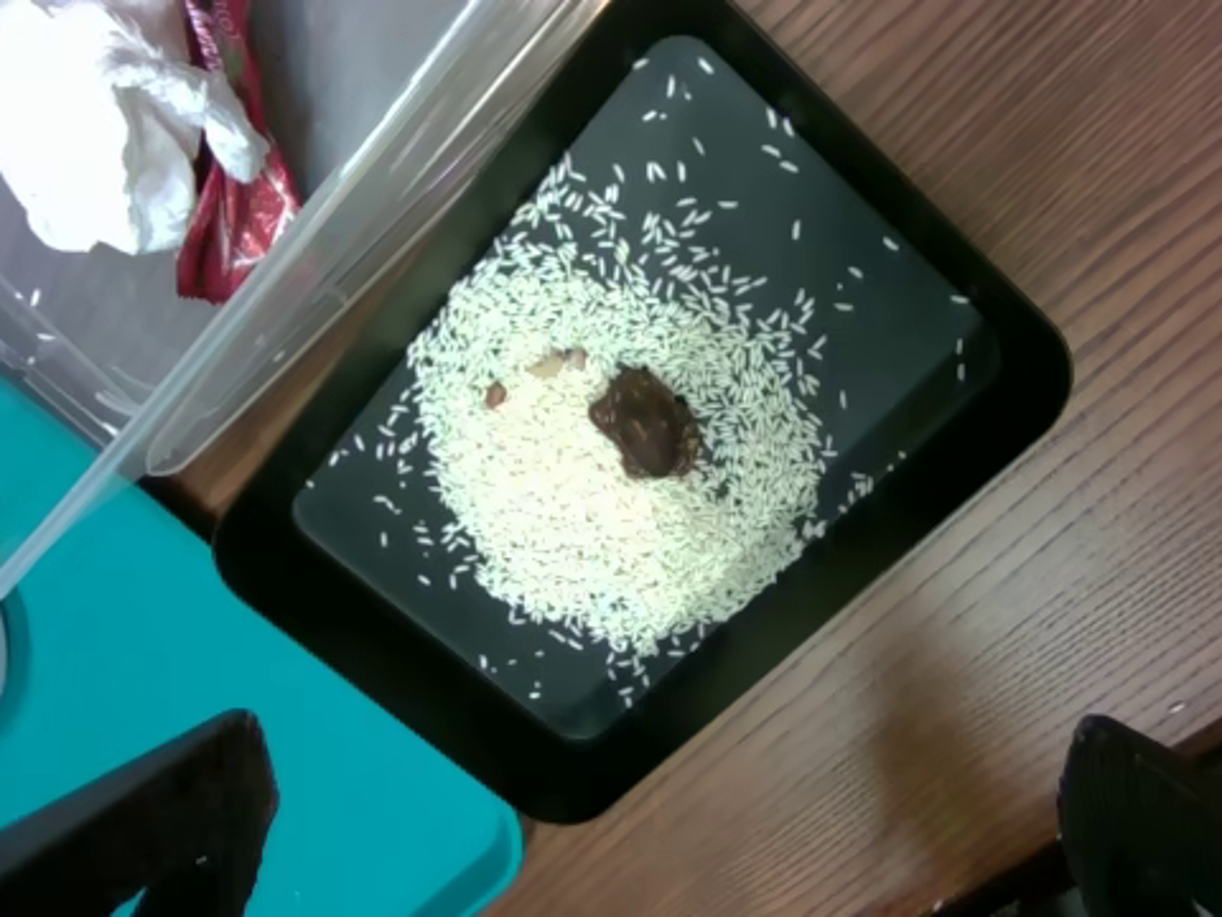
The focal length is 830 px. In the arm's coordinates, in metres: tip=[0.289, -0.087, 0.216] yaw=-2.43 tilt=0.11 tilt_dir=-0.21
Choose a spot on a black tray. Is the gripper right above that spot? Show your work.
Black tray: pixel (558, 750)
Where the gripper would land: (706, 347)
Offset right in the picture ≈ -0.062 m
Offset up in the picture ≈ -0.182 m
Picture right, in the arm's axes = (cos(yaw), sin(yaw)) = (cos(-2.43), sin(-2.43)) = (-0.757, -0.653)
Picture up, in the arm's axes = (-sin(yaw), cos(yaw)) = (0.653, -0.757)
Move = offset right × picture right + offset up × picture up = -0.062 × (-0.757, -0.653) + (-0.182) × (0.653, -0.757) = (-0.072, 0.178) m
Target = tip + move = (0.289, -0.087) + (-0.072, 0.178) = (0.217, 0.091) m
Distance to move = √((-0.072)² + 0.178²) = 0.192 m
Lined up (within 0.02 m)? 0.192 ≥ 0.02, so no
